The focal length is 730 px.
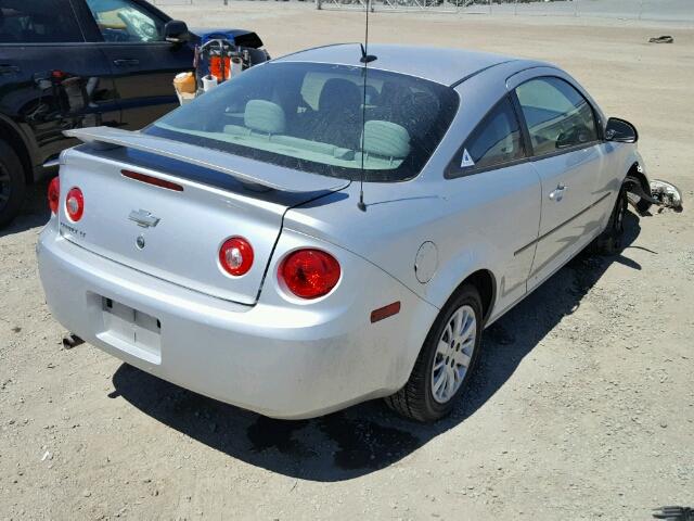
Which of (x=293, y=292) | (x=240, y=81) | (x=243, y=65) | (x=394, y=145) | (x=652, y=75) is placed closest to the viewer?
(x=293, y=292)

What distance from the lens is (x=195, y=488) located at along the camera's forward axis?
2924 mm

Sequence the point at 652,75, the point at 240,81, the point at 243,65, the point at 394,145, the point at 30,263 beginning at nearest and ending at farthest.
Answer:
the point at 394,145 < the point at 240,81 < the point at 30,263 < the point at 243,65 < the point at 652,75

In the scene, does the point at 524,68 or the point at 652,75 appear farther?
the point at 652,75

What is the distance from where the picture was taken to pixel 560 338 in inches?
169

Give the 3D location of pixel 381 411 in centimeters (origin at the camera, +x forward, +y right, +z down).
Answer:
(349, 16, 72)

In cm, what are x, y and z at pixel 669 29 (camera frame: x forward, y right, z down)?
(2747, 1216, -868)

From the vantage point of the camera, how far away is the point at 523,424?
343cm

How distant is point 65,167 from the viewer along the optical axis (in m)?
3.23

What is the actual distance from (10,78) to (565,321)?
13.9ft

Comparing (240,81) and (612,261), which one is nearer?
(240,81)

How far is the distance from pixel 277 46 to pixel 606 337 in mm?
15795

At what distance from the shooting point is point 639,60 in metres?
17.7

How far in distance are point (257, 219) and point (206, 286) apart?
1.06ft

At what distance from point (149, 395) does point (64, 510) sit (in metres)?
0.81

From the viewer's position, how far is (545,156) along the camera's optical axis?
399 centimetres

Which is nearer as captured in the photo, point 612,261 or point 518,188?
point 518,188

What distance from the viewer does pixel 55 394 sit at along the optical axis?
11.5 feet

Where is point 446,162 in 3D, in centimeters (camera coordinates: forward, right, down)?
(321, 44, -43)

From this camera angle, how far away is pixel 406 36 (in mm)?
23203

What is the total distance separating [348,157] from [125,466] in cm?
160

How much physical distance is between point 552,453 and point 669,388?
0.99m

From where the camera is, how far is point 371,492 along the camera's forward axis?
9.65ft
